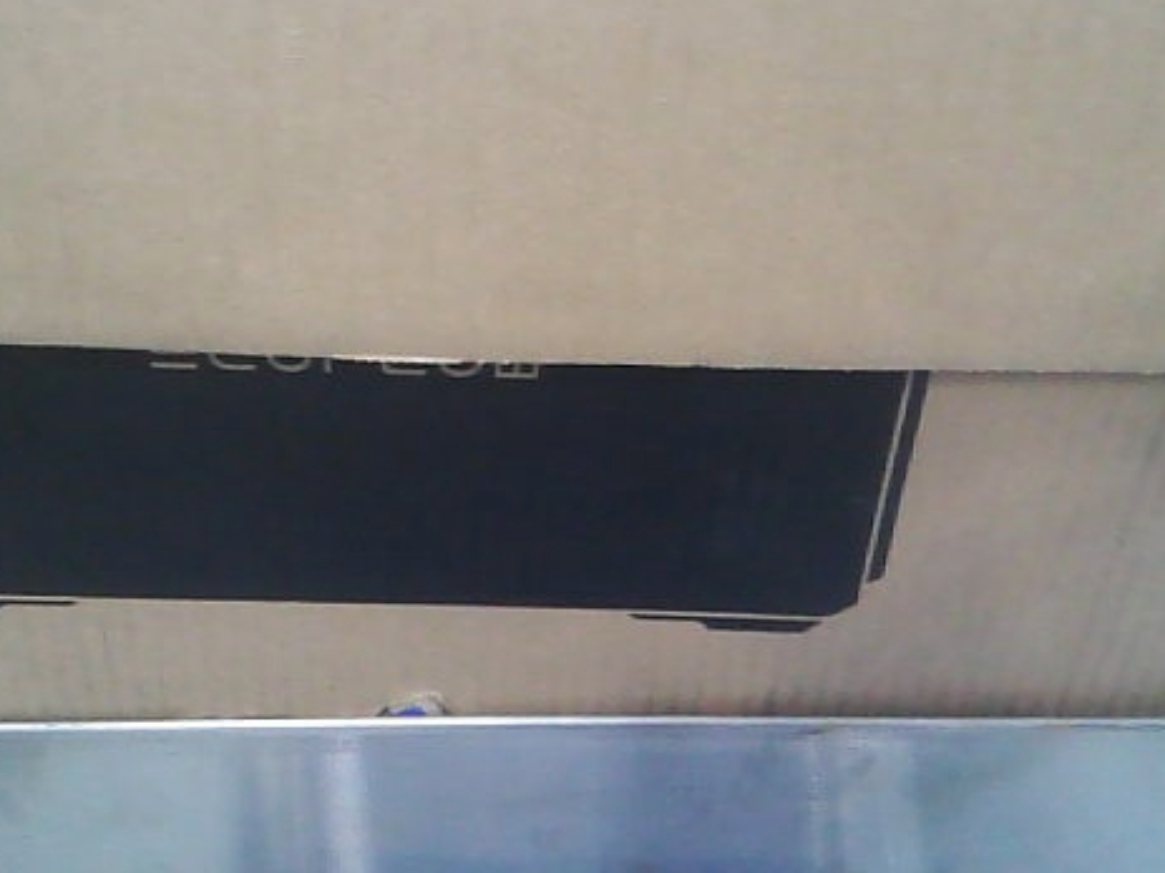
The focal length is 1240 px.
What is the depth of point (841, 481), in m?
0.283
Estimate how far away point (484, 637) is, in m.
0.306
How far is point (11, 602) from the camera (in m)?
0.301
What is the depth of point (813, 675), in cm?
31.4
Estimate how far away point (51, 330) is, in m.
0.247
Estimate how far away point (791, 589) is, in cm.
29.9
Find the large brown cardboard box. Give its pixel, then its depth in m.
(290, 270), 0.240 m
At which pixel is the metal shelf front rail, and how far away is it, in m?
(230, 828), 0.337 m
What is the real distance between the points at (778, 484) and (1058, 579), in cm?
7.5
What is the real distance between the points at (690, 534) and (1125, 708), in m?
0.128
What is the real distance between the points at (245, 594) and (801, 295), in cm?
15.0
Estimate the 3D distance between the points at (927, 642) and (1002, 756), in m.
0.040
